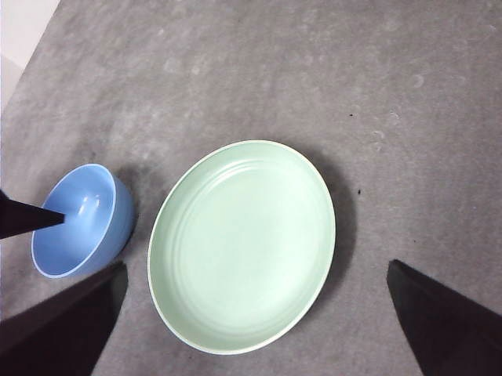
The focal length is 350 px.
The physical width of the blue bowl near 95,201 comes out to 13.1 centimeters.
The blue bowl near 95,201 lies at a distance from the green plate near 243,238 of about 22.7 centimeters.
